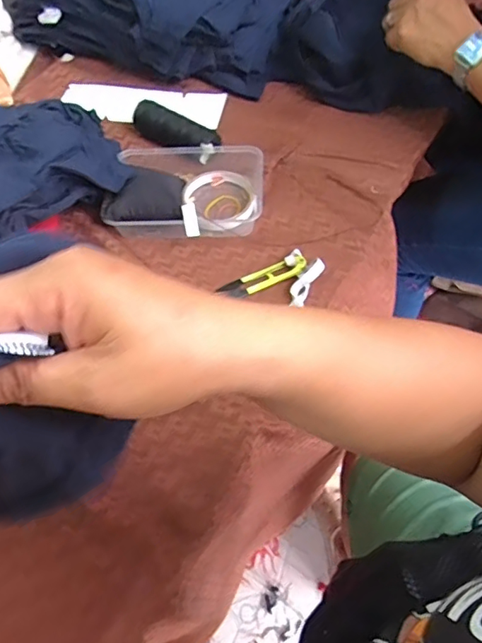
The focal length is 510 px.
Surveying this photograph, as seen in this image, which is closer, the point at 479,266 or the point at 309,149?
the point at 309,149

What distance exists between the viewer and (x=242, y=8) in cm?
71.4

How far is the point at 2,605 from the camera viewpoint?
0.361 metres

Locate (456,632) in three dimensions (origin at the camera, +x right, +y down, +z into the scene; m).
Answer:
(0.095, 0.137, 0.224)

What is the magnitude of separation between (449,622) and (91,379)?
0.195m

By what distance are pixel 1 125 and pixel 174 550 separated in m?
0.458

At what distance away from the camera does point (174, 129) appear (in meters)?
0.622

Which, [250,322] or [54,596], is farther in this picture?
[54,596]

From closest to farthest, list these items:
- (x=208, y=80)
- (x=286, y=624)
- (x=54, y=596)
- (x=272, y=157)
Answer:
(x=54, y=596), (x=272, y=157), (x=208, y=80), (x=286, y=624)

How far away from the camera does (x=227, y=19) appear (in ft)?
2.273

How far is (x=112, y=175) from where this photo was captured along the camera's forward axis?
536 millimetres

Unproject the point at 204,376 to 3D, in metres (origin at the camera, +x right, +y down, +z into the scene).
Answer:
(-0.014, 0.021, 0.198)

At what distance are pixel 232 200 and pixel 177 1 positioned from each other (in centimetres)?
29.4

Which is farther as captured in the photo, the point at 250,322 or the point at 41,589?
the point at 41,589

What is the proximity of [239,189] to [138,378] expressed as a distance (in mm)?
453

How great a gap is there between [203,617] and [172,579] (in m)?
0.204

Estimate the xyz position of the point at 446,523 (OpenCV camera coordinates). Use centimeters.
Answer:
(19.3, 19.0, 48.0)

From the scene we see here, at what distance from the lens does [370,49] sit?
2.137ft

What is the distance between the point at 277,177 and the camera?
606mm

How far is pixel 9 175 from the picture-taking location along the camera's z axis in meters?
0.509

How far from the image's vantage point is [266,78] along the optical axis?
0.709 metres

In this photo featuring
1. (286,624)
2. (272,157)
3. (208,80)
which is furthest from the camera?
(286,624)

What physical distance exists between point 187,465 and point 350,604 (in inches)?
6.26
